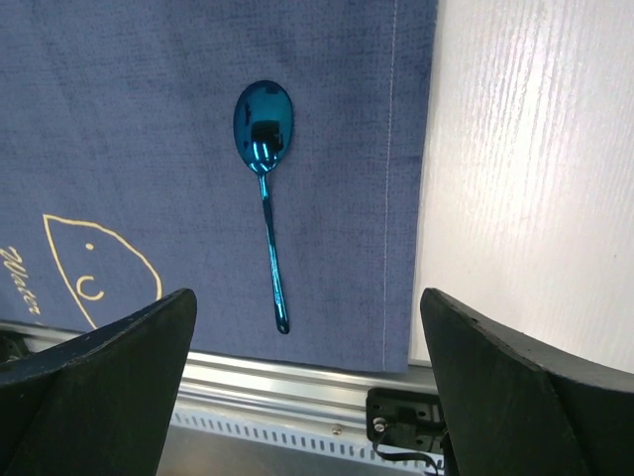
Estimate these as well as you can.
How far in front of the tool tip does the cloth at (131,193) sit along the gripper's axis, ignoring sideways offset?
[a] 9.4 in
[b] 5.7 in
[b]
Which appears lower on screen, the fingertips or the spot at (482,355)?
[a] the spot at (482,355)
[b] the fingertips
[a]
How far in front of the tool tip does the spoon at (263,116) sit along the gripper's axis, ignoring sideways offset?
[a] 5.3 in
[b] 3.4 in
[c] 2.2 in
[a]
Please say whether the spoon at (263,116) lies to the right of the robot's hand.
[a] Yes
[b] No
[b]
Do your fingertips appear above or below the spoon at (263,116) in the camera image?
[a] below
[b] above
[a]
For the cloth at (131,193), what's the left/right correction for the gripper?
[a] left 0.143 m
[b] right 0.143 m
[a]
